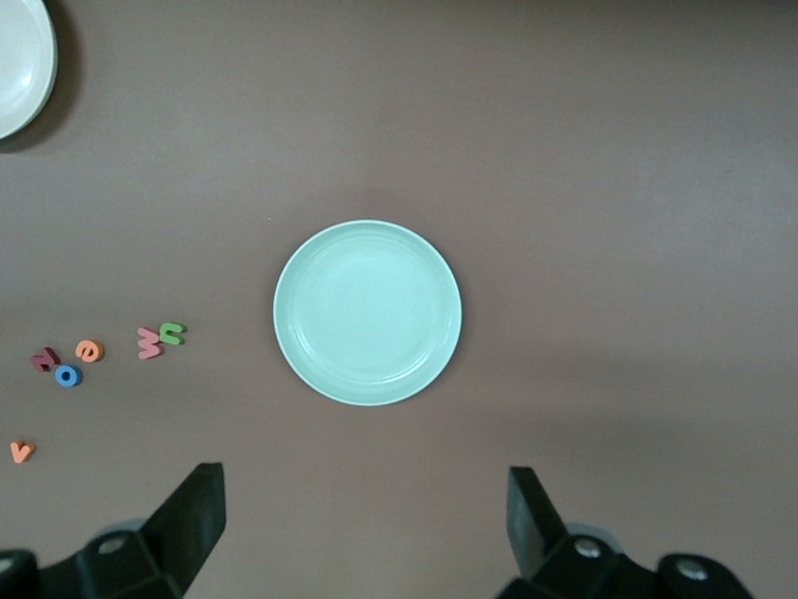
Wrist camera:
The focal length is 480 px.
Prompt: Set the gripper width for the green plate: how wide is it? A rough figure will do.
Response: 0.20 meters.

